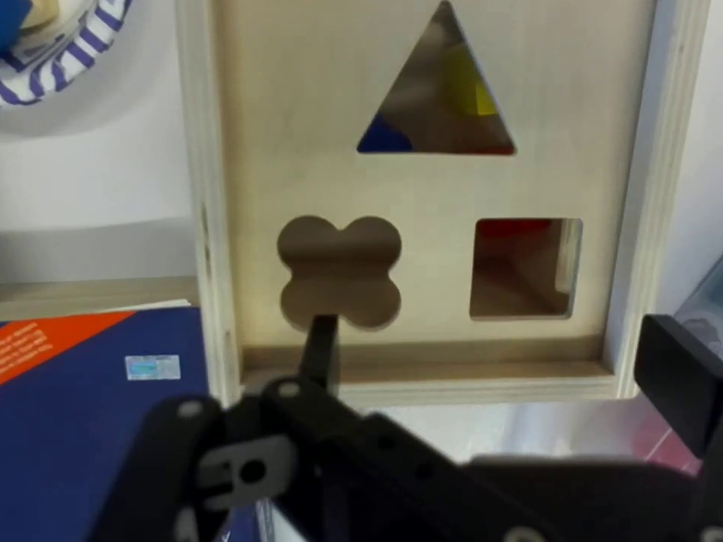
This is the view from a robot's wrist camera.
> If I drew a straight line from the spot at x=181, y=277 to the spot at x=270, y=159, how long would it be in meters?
About 0.173 metres
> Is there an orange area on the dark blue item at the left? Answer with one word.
Yes
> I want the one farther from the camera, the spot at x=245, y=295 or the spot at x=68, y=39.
The spot at x=68, y=39
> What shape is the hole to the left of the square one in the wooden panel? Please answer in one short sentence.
It is shaped like a four-lobed clover.
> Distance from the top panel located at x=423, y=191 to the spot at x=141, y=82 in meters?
About 0.183 metres
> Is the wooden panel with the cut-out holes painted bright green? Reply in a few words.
No, it's pale bare wood.
